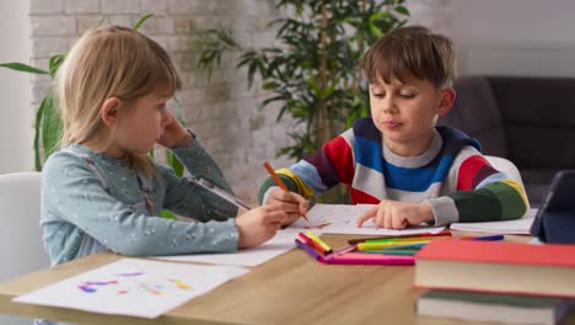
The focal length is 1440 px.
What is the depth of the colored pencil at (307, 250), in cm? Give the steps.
Edges: (295, 240), (323, 259)
True size across the line of sight ≈ 4.5 cm
Size in the image = √((323 − 295)² + (259 − 240)²) = 34 px
Depth = focal length × true size / size in the image = 1440 × 4.5 / 34 = 190.6 cm
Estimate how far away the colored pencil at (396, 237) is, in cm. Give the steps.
Edges: (347, 242), (450, 232)
True size across the line of sight ≈ 14.2 cm
Size in the image = √((450 − 347)² + (242 − 232)²) = 103 px
Depth = focal length × true size / size in the image = 1440 × 14.2 / 103 = 198.5 cm
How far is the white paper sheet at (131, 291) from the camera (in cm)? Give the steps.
Edges: (14, 300), (248, 270)
True size across the line of sight ≈ 28.5 cm
Size in the image = √((248 − 14)² + (300 − 270)²) = 236 px
Depth = focal length × true size / size in the image = 1440 × 28.5 / 236 = 173.9 cm
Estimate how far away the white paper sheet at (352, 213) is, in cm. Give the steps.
Edges: (287, 228), (444, 228)
True size across the line of sight ≈ 23.3 cm
Size in the image = 444 − 287 = 157 px
Depth = focal length × true size / size in the image = 1440 × 23.3 / 157 = 213.7 cm
